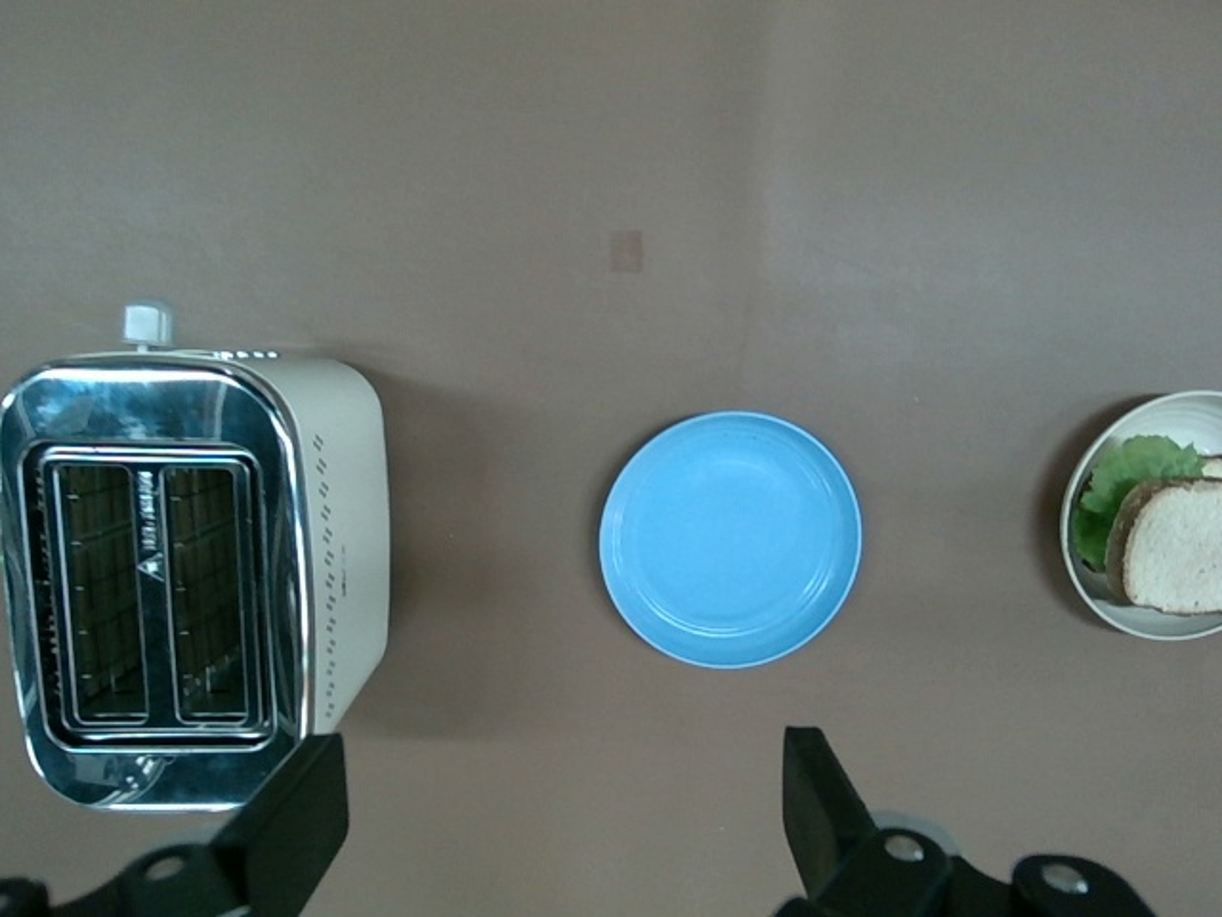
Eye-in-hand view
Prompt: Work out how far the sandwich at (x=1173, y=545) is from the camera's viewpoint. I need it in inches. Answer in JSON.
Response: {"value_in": 21.0}

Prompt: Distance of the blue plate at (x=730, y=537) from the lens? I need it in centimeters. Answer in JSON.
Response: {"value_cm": 57.1}

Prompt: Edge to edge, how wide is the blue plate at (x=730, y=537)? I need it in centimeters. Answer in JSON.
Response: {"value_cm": 19.8}

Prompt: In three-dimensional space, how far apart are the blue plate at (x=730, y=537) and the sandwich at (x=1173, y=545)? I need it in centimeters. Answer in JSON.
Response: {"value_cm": 32.0}

